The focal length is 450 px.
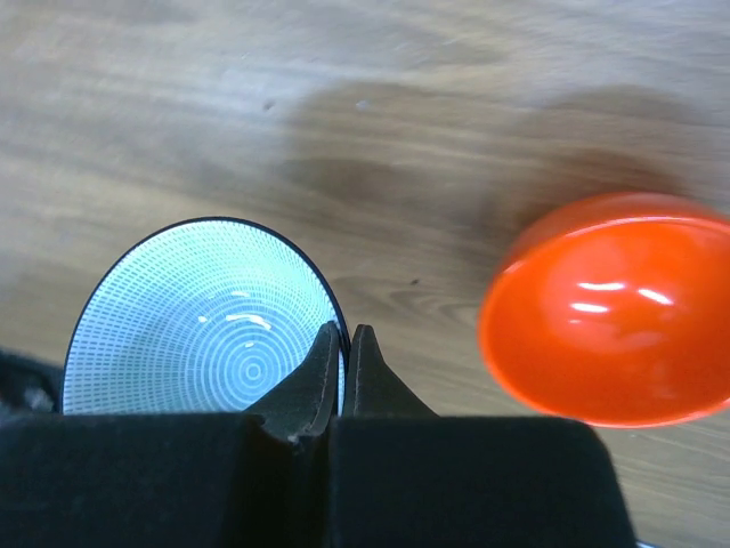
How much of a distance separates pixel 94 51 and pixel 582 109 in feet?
0.742

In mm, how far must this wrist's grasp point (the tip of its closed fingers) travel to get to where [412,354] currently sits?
147

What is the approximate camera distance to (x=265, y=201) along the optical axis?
24.4 cm

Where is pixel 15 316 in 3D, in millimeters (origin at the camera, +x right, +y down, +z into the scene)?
(-300, 34, 377)

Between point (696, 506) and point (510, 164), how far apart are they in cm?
29.4

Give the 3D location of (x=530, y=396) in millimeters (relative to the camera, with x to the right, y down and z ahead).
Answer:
(75, 56, 206)

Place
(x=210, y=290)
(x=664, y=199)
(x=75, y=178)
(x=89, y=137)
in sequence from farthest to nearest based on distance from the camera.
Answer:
1. (x=75, y=178)
2. (x=89, y=137)
3. (x=210, y=290)
4. (x=664, y=199)

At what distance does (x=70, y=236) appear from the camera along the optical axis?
299mm

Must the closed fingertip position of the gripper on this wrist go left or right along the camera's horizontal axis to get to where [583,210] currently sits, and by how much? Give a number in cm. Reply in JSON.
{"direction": "right", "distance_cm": 8.5}

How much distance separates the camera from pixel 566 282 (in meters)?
0.203

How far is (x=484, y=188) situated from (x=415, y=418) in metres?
0.191

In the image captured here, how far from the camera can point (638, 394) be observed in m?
0.202

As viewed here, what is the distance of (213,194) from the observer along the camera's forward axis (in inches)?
9.82

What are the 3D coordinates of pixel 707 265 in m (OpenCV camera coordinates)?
(0.137, -0.004, 0.178)

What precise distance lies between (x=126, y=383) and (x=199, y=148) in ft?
0.407

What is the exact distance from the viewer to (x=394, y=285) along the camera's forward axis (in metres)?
0.259

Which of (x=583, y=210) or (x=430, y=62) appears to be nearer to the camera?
(x=583, y=210)

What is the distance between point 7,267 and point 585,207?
0.396m

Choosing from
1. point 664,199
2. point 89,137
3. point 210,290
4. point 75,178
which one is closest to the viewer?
point 664,199

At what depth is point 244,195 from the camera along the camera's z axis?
245 mm

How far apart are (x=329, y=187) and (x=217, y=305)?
8.4 cm

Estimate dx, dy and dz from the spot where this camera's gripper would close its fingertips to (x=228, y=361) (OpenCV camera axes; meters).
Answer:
(-0.053, 0.016, 0.040)

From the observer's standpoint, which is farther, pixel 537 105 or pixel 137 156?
pixel 137 156

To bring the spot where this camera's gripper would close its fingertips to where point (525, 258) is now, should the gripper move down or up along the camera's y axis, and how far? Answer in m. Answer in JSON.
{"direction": "up", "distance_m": 0.026}

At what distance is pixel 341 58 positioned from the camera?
7.47 inches

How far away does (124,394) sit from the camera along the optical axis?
172 mm

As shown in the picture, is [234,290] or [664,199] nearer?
[664,199]
